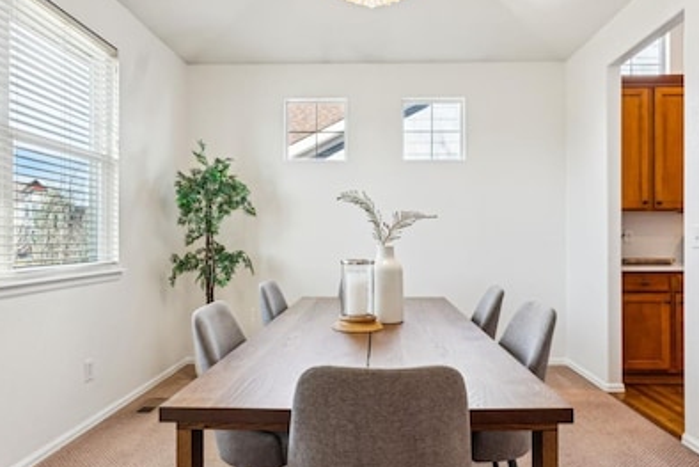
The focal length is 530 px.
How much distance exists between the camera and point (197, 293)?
15.6ft

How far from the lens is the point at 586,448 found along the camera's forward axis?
8.94 ft

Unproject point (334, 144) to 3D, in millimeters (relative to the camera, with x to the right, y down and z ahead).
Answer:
(-128, -785, 4721)

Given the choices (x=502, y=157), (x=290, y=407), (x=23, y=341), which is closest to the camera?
(x=290, y=407)

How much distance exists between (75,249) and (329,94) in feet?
8.14

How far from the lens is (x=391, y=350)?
1.78m

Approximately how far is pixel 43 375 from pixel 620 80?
4.13 meters

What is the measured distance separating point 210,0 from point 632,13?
285 centimetres

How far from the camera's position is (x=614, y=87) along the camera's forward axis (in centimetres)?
380

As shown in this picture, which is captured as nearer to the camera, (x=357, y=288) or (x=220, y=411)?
(x=220, y=411)

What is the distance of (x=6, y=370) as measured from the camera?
8.11 feet

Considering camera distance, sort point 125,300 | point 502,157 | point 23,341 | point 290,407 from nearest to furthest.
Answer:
1. point 290,407
2. point 23,341
3. point 125,300
4. point 502,157

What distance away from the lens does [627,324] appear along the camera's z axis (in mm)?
3978

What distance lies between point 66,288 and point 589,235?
3.64 metres

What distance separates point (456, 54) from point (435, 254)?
1.73 metres

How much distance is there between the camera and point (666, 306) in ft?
13.0

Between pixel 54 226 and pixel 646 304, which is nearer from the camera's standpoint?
pixel 54 226

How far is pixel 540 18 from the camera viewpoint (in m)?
3.88

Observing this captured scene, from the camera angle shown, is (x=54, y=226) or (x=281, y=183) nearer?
(x=54, y=226)

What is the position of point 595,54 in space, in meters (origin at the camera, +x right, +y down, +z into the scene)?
(1.88, -1.37, 3.99)

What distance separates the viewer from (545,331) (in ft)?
6.00

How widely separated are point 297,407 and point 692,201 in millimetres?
2616

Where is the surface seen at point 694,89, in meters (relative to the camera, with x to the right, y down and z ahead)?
(1.86, -0.77, 2.77)
